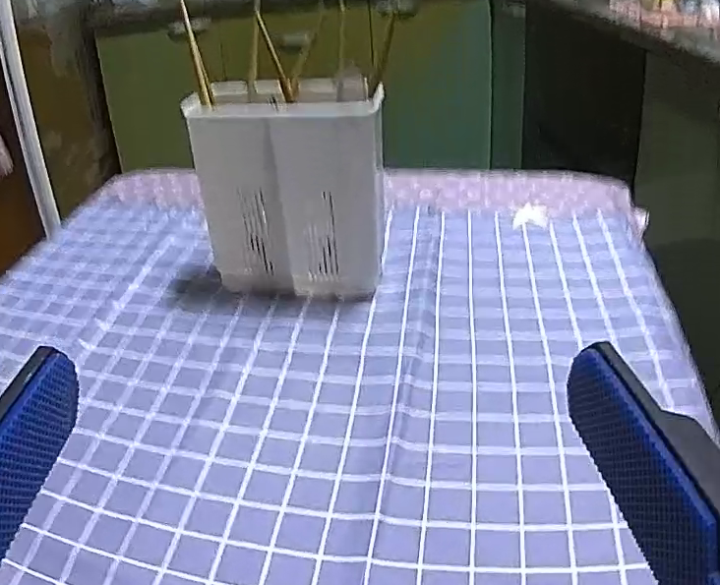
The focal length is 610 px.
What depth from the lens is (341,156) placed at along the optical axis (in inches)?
16.34

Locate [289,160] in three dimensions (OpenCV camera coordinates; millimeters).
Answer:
(-50, -94, 423)

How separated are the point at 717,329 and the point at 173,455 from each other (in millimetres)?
937

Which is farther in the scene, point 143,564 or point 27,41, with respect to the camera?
point 27,41

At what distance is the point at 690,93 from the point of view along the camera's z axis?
89.3 cm

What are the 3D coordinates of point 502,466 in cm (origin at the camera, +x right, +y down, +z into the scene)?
(8.3, 10.3, 33.9)

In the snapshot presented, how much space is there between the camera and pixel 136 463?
34.7cm

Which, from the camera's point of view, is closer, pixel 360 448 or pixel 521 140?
pixel 360 448

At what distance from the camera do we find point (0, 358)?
1.402 ft

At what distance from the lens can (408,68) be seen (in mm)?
1844

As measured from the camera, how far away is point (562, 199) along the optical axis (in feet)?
1.989

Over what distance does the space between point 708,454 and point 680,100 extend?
1.053 meters

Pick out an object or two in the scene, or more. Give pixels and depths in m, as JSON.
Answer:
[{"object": "blue checked cloth", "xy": [321, 472], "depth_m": 0.344}]

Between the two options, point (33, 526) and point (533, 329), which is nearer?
point (33, 526)

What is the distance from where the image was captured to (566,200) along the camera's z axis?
1.988 ft

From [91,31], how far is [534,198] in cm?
160.9

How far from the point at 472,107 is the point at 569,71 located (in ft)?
2.078

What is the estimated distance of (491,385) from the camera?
1.295 ft
